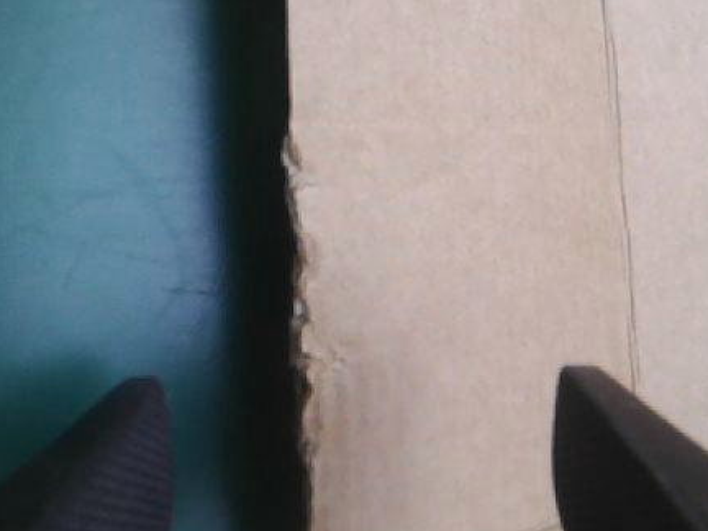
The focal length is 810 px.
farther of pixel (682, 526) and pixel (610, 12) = pixel (610, 12)
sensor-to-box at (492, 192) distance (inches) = 6.7
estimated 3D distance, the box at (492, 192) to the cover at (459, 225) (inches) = 0.4
